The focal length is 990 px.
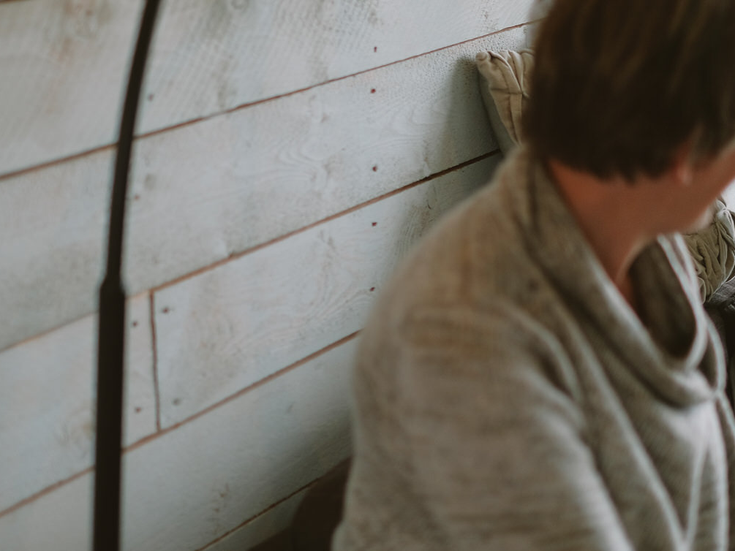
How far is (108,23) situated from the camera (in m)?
1.09

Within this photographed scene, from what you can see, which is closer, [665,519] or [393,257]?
[665,519]

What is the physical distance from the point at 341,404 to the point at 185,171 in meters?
0.47

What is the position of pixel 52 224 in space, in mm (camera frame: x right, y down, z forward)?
(-341, -55, 1102)

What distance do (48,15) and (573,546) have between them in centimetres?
74

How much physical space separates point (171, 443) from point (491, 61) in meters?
0.73

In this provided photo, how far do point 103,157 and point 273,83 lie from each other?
251 mm

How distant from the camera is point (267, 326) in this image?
136 centimetres

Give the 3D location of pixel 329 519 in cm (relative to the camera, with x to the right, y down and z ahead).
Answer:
(-4, 29, 118)

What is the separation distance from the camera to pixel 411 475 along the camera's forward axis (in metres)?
0.76

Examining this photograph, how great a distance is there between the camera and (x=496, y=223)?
29.6 inches

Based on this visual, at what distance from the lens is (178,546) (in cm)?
135

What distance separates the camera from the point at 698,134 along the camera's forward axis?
0.75 m

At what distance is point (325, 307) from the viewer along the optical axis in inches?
56.1

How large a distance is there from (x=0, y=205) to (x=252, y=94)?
343mm

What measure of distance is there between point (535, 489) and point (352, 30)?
812 millimetres

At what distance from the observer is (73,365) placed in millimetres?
1170

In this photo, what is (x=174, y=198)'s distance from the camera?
3.96 ft

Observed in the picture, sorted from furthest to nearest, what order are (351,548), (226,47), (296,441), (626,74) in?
(296,441), (226,47), (351,548), (626,74)

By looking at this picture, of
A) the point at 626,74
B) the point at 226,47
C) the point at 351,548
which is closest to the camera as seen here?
the point at 626,74

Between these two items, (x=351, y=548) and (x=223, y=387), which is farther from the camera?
(x=223, y=387)

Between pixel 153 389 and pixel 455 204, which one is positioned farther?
pixel 455 204

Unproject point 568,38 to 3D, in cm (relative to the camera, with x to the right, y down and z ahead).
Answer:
(15, -18, 75)
